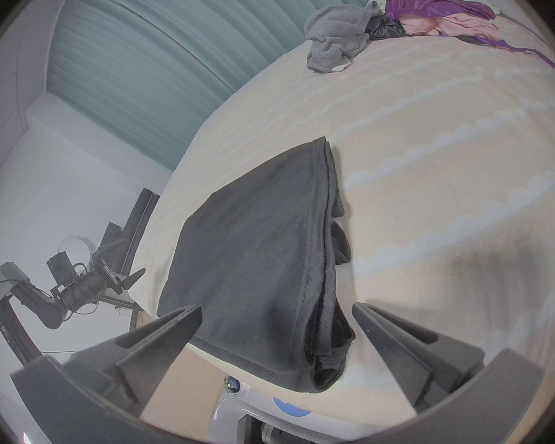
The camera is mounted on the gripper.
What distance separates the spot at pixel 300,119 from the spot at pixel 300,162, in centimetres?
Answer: 13 cm.
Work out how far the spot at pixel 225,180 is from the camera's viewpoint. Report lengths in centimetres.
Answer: 32 cm.
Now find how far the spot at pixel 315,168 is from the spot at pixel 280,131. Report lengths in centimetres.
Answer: 16 cm.
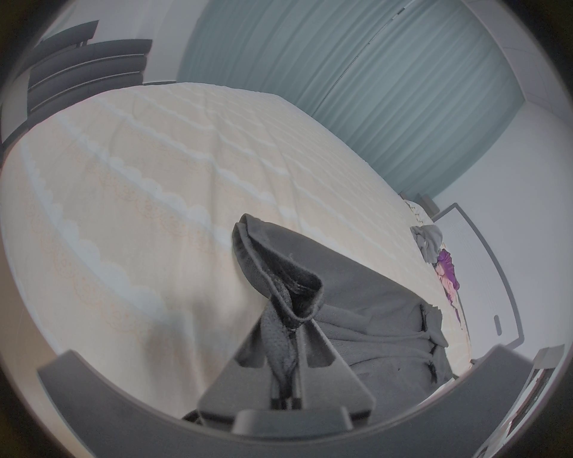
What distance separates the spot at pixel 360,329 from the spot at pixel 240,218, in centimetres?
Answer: 17 cm.
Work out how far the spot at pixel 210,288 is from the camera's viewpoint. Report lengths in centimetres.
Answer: 10 cm.
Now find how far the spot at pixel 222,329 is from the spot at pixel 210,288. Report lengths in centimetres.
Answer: 3 cm.
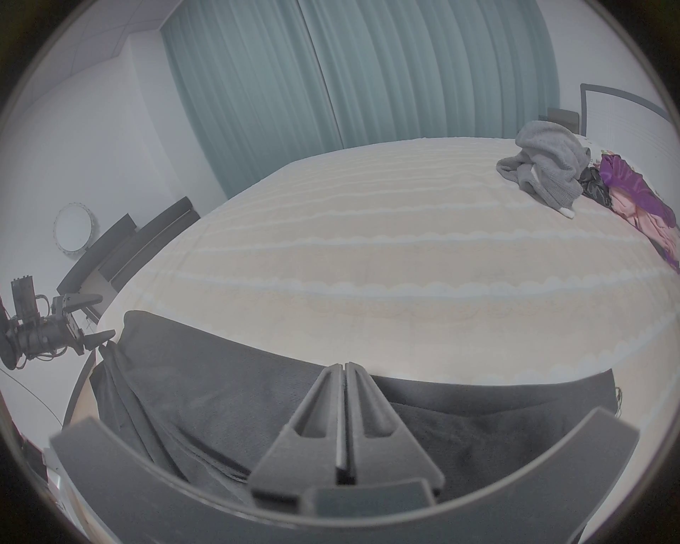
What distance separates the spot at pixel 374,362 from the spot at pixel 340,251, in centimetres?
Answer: 13 cm.
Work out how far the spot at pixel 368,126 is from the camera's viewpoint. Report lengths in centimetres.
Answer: 112 cm.
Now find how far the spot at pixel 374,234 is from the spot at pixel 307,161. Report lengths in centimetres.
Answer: 98 cm.
